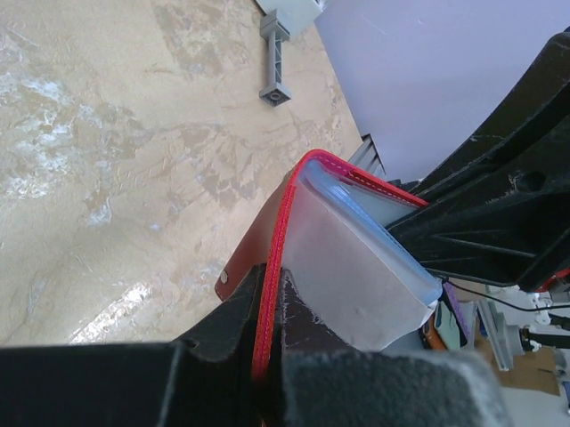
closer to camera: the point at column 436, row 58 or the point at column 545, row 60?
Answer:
the point at column 545, row 60
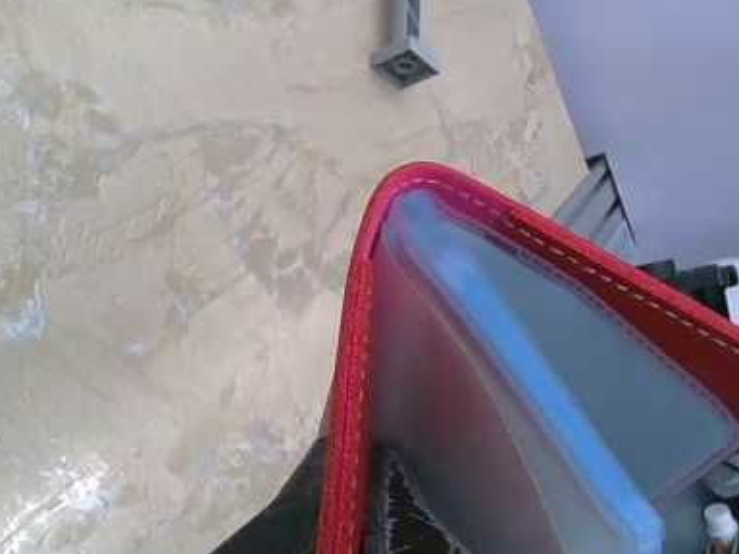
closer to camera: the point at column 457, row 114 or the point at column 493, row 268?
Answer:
the point at column 493, row 268
